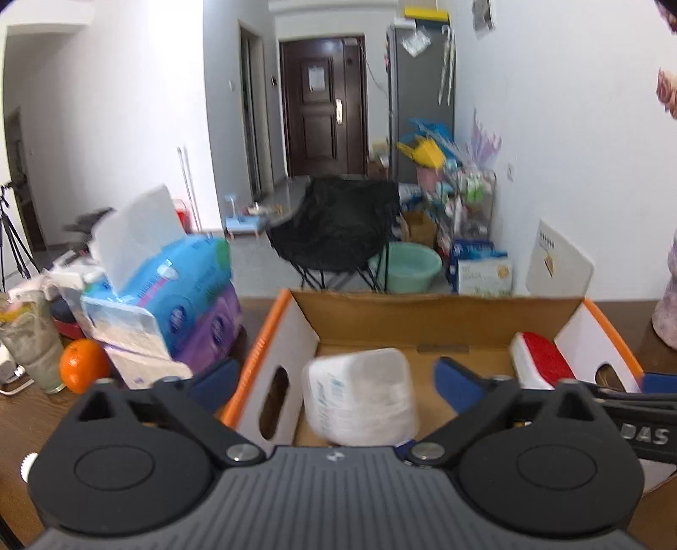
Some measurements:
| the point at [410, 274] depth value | 1.80 m |
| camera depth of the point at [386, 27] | 3.24 m |
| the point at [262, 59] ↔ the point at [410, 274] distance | 3.31 m |
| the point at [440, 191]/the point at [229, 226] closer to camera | the point at [440, 191] |
